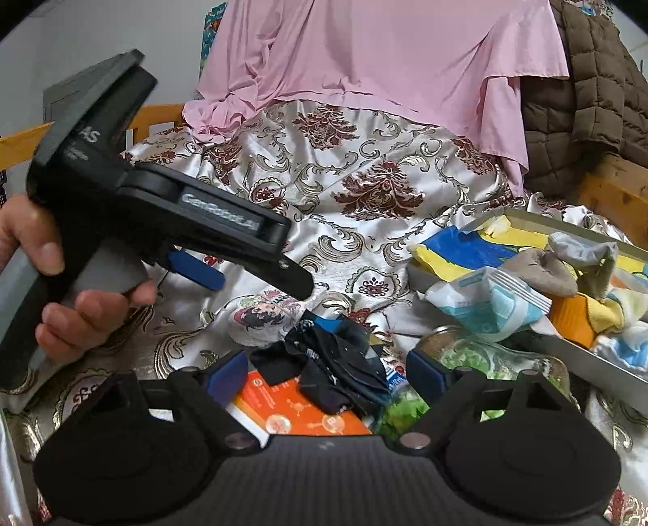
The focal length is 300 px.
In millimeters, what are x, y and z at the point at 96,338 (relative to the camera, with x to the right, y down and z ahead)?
(-136, 34, 135)

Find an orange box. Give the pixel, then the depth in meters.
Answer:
[300,417], 0.144 meters

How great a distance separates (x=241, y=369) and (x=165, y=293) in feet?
0.59

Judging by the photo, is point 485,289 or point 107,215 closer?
point 107,215

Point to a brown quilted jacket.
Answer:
[587, 101]

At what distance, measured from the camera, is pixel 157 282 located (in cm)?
26.1

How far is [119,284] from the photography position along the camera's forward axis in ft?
0.44

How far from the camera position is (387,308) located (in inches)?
11.34

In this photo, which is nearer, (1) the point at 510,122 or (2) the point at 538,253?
(2) the point at 538,253

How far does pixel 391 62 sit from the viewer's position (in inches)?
30.89

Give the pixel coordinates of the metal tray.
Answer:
(608,364)

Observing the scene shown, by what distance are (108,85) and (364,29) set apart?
1.01 metres

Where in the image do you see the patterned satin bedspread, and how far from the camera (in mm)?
(365, 194), 510 mm

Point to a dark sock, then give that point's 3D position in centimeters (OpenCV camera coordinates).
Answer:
(340,364), at (0.7, 4.7, 16.5)

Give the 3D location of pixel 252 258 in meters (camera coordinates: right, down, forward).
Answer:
(-0.037, -0.011, 0.143)

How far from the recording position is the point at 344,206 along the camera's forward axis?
20.17 inches

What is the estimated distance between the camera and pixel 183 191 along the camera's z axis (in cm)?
11.6

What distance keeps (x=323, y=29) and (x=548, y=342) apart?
112.1cm

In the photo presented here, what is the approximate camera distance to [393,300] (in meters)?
0.31

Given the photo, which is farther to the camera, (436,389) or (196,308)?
(196,308)

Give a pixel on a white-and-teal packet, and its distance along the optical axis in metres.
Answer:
(486, 304), 0.192 metres

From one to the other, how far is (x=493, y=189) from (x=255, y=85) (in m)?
0.81

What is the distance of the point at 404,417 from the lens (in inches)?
6.10
